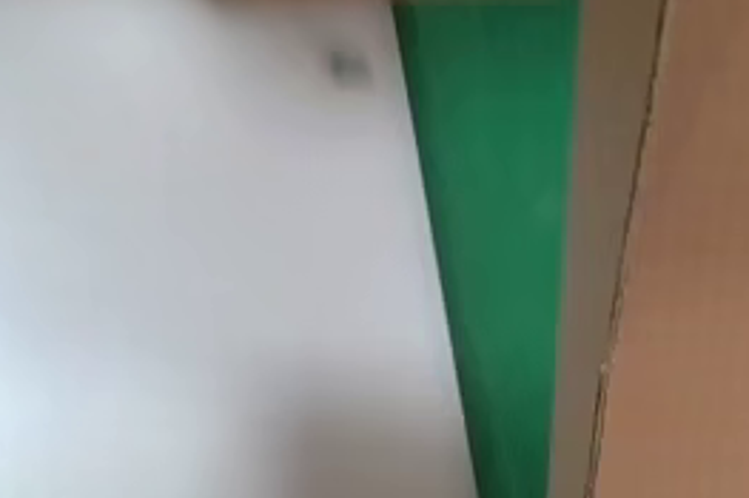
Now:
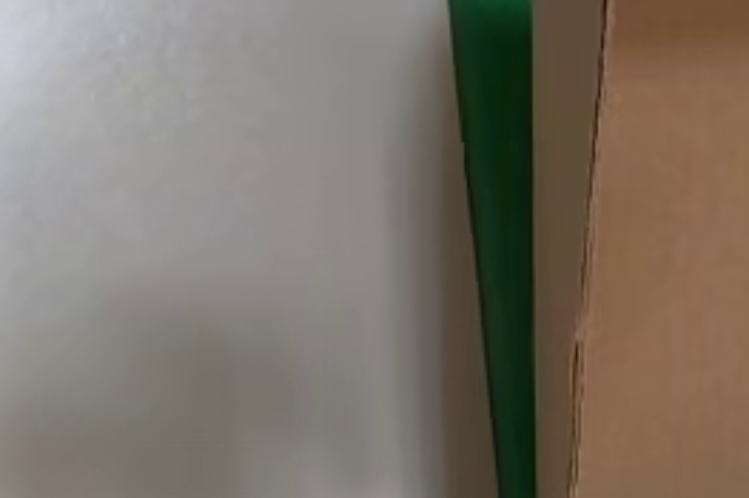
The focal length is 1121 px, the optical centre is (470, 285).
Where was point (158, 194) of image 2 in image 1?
[244, 229]
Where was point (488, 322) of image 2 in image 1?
[454, 327]
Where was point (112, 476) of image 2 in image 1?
[218, 410]
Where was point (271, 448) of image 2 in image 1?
[319, 400]
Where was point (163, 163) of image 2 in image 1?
[247, 211]
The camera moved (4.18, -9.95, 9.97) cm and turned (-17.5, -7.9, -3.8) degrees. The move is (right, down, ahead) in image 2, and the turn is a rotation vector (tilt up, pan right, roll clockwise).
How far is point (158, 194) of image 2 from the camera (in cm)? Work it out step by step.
In image 1: (244, 229)
Lens distortion: small
With the camera's turn undone = (244, 229) rotated by (17.5, 7.9, 3.8) degrees = (409, -138)
Parallax in y = -138 - 194 = -332 px
Pixels from centre = -138 - 285 = -423 px
Depth = (focal length * move down - pixels from centre * move ahead) / parallax = (1121 * (-9.95) - (-423) * 9.97) / (-332) = (-11153.95 - (-4217.31)) / (-332) = -6936.64 / (-332) = 20.9 cm
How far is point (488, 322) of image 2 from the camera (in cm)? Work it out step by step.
In image 1: (454, 327)
Lens distortion: small
With the camera's turn undone = (454, 327) rotated by (17.5, 7.9, 3.8) degrees = (622, -20)
Parallax in y = -20 - 322 = -342 px
Pixels from centre = -20 - 285 = -305 px
Depth = (focal length * move down - pixels from centre * move ahead) / parallax = (1121 * (-9.95) - (-305) * 9.97) / (-342) = (-11153.95 - (-3040.85)) / (-342) = -8113.1 / (-342) = 23.7 cm
